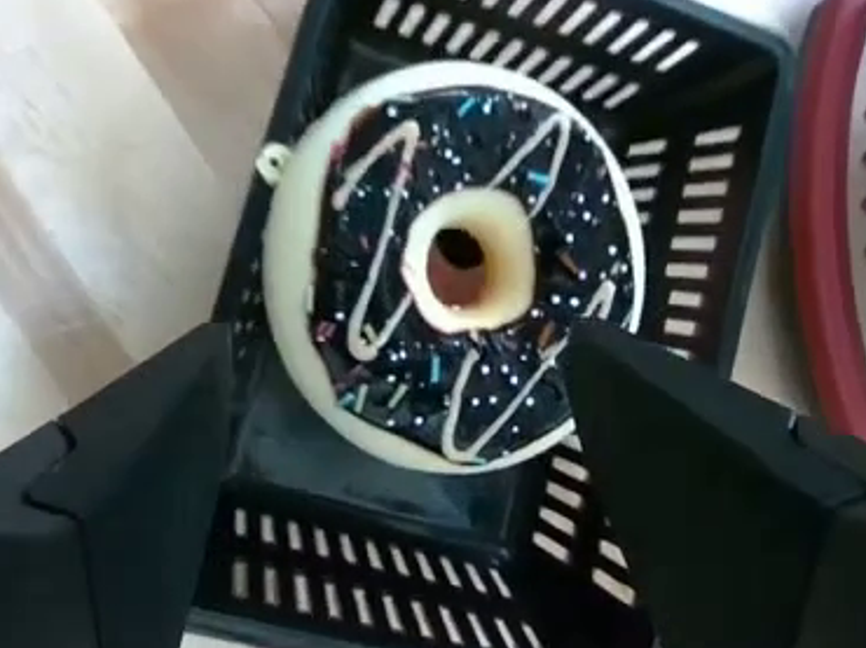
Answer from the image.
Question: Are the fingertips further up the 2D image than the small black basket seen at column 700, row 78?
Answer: no

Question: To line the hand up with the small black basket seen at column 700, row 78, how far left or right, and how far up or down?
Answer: 7.9 centimeters right / 2.5 centimeters up

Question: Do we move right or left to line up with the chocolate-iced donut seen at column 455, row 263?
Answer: right

